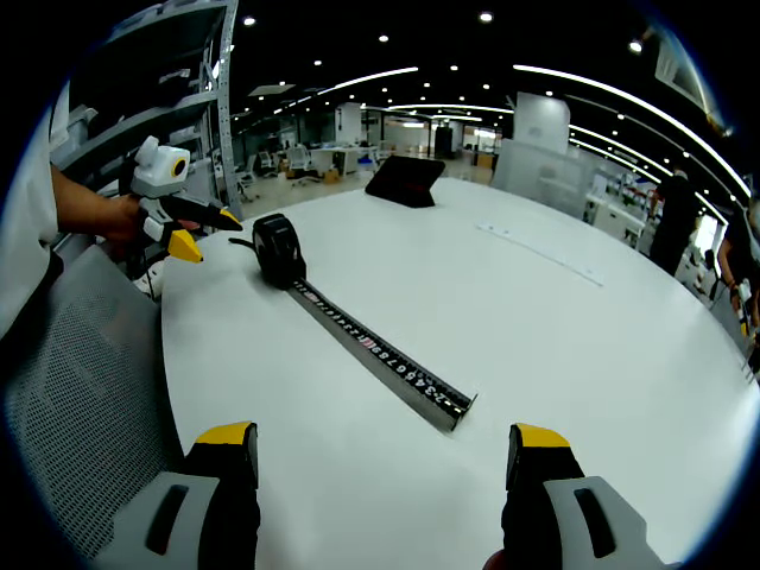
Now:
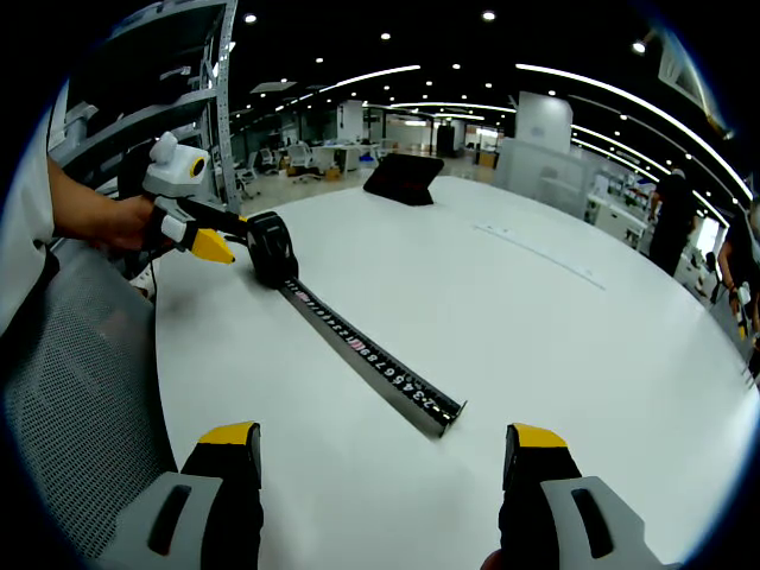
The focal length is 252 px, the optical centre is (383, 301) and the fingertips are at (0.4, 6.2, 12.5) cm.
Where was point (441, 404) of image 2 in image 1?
[453, 399]
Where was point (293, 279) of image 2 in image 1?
[301, 280]
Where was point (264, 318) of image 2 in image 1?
[270, 318]
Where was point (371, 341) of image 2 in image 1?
[381, 339]
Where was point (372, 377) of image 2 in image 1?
[384, 373]
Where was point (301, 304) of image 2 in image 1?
[309, 304]
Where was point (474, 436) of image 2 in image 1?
[484, 428]
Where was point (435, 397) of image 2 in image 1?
[446, 392]
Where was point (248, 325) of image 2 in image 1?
[254, 325]
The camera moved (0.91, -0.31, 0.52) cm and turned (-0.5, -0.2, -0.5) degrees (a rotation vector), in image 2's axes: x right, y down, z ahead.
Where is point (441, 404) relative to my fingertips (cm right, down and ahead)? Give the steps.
In image 1: (453, 399)
Lens distortion: small
Corrected for the turn = (453, 399) rotated by (0.5, 0.2, 0.5) degrees = (453, 397)
Disparity in x = 453 - 441 = 12 px
Pixels from centre = 453 - 383 = 70 px
Depth = (focal length × move right - pixels from centre × move ahead) / disparity = (252 × 0.91 - 70 × 0.52) / 12 = (229.32 - 36.4) / 12 = 192.92 / 12 = 16.1 cm
Right of the camera ≈ 4.1 cm
Down from the camera ≈ 7.2 cm
From the fingertips = (right, down, depth) - fingertips = (4.1, 7.2, 16.1) - (0.4, 6.2, 12.5) = (3.7, 1.0, 3.6) cm
Between the fingers? no
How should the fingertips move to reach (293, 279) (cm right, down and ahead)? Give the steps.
In image 1: (301, 280)
Lens distortion: small
Corrected for the turn = (301, 280) rotated by (0.5, 0.2, 0.5) degrees = (302, 277)
Disparity in x = 302 - 293 = 9 px, too small to triangulate
Depth ≈ 28.9 cm
Right of the camera ≈ -10.7 cm
Down from the camera ≈ -2.6 cm
From the fingertips = (right, down, depth) - fingertips = (-10.7, -2.6, 28.9) - (0.4, 6.2, 12.5) = (-11.1, -8.8, 16.4) cm
Between the fingers? no
